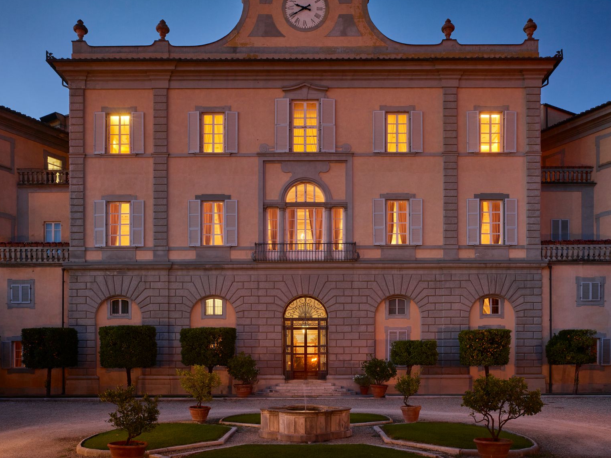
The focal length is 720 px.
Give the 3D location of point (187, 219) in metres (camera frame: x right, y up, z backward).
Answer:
(-5.00, 0.40, -30.80)

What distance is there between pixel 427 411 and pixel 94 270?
1513 centimetres

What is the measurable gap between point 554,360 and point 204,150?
55.1 ft

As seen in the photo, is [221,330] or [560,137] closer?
[221,330]

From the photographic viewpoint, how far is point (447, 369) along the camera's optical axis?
98.0 ft

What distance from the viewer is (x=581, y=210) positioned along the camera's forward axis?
33544 mm

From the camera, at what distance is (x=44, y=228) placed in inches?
1336

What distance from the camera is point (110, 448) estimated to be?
14194 mm

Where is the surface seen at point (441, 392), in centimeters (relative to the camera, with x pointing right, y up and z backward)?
(546, -657, -2956)

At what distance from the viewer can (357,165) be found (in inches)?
1213

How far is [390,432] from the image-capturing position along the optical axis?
17.9 m

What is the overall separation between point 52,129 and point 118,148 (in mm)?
6862

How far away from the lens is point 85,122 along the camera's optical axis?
30936mm

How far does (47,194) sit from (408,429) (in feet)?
73.5

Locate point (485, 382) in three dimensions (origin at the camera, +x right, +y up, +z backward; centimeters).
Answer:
(362, -309, -1476)

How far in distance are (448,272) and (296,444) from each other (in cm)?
1562

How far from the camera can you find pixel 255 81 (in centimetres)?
3089

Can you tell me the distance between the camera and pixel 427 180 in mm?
30829

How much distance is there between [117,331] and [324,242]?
29.9 ft
